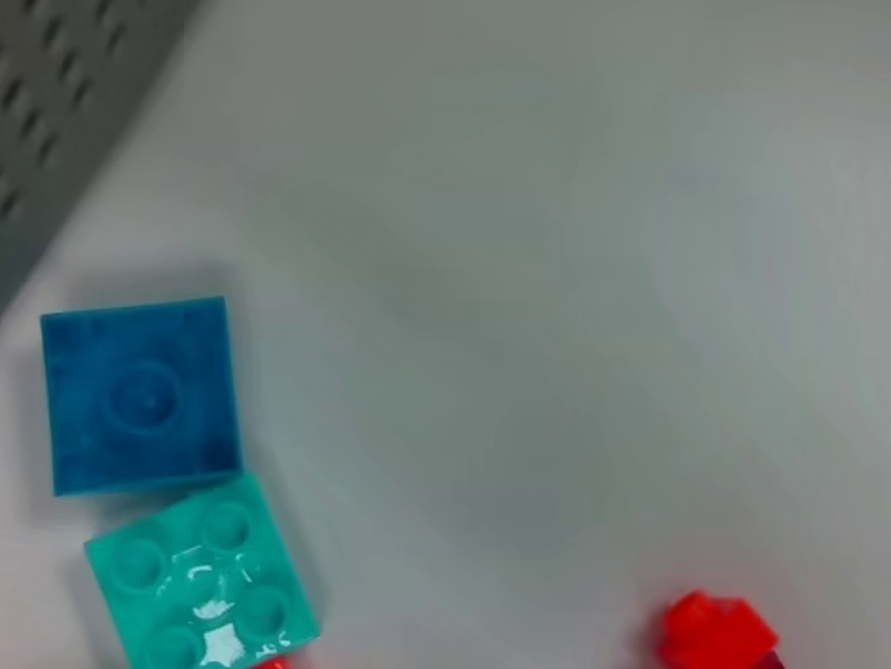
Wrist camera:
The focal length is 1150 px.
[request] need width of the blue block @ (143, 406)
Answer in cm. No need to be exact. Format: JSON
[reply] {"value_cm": 3}
